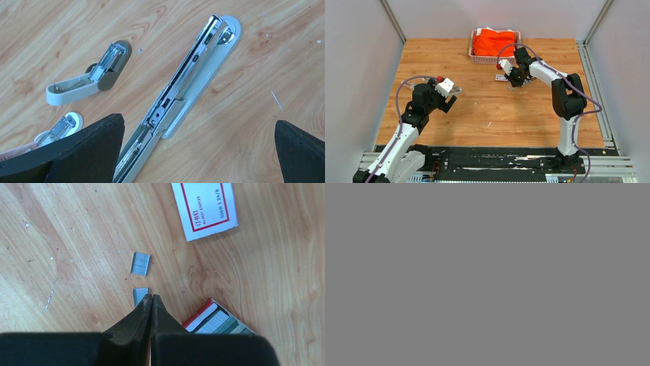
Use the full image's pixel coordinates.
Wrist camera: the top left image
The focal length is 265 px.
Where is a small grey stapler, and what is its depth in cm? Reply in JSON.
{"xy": [87, 77], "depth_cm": 31.5}
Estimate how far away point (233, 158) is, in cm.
26.9
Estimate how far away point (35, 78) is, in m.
0.382
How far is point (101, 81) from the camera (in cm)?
31.5
